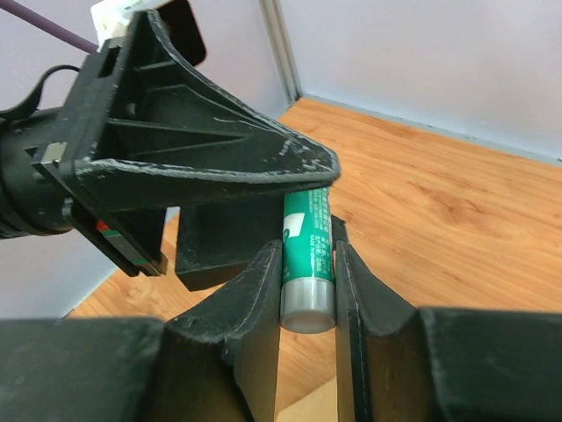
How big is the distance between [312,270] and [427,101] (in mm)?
656

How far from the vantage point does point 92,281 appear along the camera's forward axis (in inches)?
28.06

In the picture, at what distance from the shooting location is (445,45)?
58.9 cm

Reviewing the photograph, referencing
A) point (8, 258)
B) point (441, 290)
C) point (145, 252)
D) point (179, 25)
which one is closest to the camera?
point (145, 252)

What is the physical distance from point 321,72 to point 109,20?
2.237ft

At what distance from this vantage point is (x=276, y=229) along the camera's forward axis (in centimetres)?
16.7

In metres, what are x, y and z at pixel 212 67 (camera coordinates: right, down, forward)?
(-0.131, -0.275, 0.730)

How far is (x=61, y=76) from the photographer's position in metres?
0.553

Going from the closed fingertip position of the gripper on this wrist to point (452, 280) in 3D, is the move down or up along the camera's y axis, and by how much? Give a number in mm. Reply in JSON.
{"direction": "down", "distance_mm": 76}

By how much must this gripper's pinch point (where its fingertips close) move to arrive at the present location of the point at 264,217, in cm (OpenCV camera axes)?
(-1.2, -1.4, 2.3)

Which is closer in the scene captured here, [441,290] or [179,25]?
[179,25]

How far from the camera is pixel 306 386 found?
1.509 feet

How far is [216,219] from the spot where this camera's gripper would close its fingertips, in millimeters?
47

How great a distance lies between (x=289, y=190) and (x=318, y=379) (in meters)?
0.397

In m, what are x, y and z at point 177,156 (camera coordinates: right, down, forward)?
(-0.037, -0.020, 0.139)

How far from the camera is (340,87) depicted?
806mm

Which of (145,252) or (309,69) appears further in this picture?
(309,69)

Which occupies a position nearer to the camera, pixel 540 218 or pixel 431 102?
pixel 540 218

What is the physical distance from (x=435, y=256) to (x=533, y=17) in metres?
0.351

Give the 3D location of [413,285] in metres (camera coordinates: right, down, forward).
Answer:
(0.182, 0.102, 0.505)

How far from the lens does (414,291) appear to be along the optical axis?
19.68 inches

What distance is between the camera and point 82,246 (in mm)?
675

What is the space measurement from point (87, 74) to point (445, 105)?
2.116 feet

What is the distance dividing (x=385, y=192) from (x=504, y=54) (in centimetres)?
27.3

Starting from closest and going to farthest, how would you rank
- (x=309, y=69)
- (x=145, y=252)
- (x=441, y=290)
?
(x=145, y=252)
(x=441, y=290)
(x=309, y=69)

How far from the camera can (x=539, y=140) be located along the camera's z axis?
23.21 inches

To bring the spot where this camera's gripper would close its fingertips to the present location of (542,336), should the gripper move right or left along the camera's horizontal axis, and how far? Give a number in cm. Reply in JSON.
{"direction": "right", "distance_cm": 1.8}
